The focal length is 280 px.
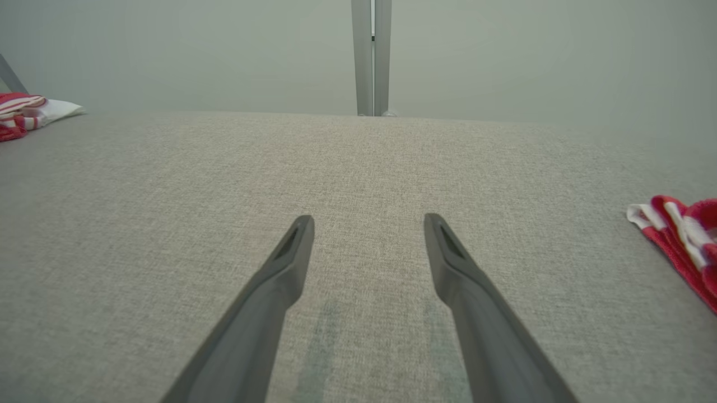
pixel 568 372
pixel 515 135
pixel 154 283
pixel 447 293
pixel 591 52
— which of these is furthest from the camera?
pixel 591 52

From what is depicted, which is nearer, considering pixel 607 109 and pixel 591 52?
pixel 591 52

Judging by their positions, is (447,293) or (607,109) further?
(607,109)

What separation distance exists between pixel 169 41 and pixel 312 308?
75.0 centimetres

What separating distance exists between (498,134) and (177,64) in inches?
28.39

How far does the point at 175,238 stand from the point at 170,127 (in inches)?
8.00

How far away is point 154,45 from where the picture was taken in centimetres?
61.6

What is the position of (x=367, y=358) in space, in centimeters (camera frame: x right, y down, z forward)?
(0.5, 6.7, 11.5)

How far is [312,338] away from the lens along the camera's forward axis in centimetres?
12.2

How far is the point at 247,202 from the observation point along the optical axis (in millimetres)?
192

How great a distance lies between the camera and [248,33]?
576 mm

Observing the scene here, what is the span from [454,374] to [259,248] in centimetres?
11.7

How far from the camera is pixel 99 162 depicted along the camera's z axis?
0.248 m

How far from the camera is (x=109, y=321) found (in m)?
0.129

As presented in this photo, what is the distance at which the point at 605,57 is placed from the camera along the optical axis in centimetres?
50.3

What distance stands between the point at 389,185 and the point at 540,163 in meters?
0.134

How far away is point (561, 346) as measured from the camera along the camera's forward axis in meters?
0.116

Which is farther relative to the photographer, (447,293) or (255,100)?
(255,100)

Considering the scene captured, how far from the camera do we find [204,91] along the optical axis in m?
0.674

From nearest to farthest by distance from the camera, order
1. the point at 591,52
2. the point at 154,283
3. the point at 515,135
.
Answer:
the point at 154,283, the point at 515,135, the point at 591,52

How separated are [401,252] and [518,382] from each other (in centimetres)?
10.5

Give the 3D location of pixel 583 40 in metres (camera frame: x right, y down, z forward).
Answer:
(0.427, -0.304, 0.493)

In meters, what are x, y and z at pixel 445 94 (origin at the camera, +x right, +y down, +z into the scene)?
(0.196, -0.236, 0.605)
